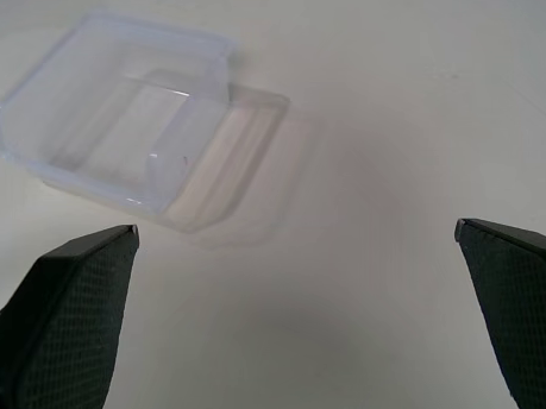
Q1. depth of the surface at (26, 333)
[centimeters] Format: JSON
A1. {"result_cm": 6.1}

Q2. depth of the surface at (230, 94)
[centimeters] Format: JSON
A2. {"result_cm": 31.1}

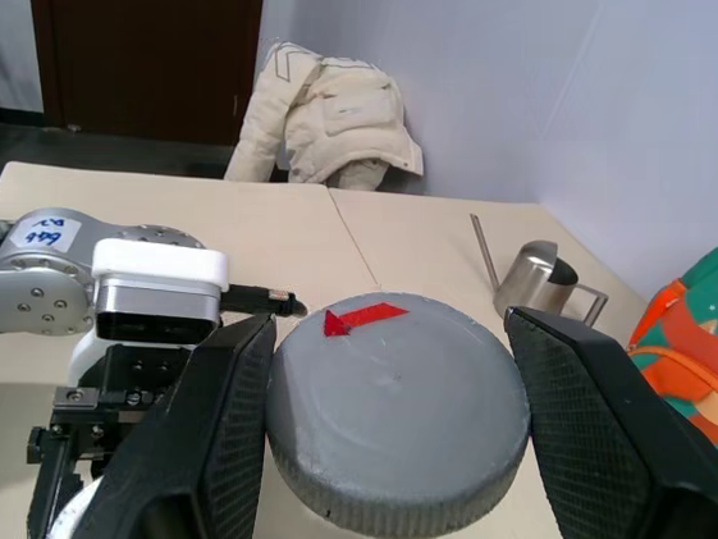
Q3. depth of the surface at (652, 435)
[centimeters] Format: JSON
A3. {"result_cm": 6.1}

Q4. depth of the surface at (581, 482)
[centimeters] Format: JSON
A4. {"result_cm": 7.2}

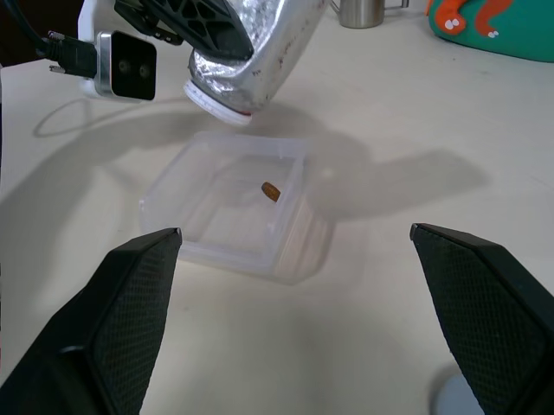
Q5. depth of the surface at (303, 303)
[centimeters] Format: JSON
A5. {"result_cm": 22.6}

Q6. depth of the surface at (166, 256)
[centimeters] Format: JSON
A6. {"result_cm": 9.1}

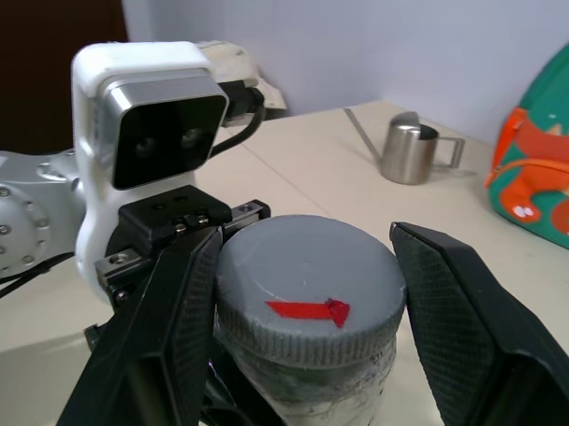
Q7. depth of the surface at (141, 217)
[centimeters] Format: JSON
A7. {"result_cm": 13.7}

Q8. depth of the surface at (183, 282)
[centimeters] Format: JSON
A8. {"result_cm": 7.1}

